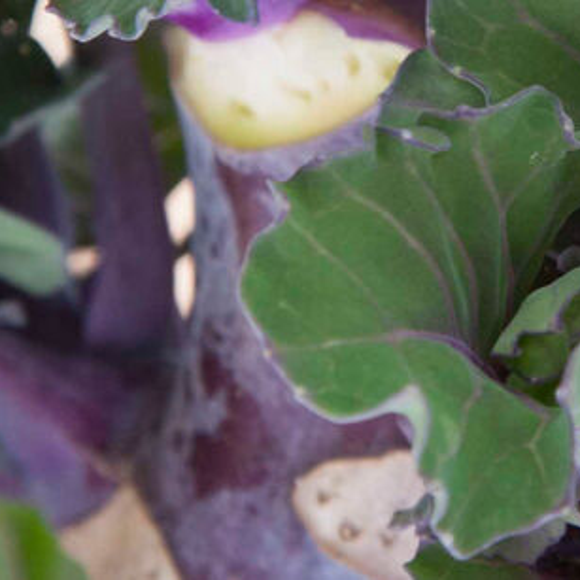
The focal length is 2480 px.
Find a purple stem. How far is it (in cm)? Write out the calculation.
Pixel: (125, 208)
Edge pixels: (114, 42), (136, 352)
Apparent size = sqrt((136 - 114)^2 + (352 - 42)^2) = 311 px
Actual size ≈ 4.8 cm
Depth = focal length * actual size / apparent size = 2480 * 4.8 / 311 = 38.3 cm
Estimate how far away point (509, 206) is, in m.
0.283
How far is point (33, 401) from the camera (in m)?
0.377
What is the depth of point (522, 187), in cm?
28.1
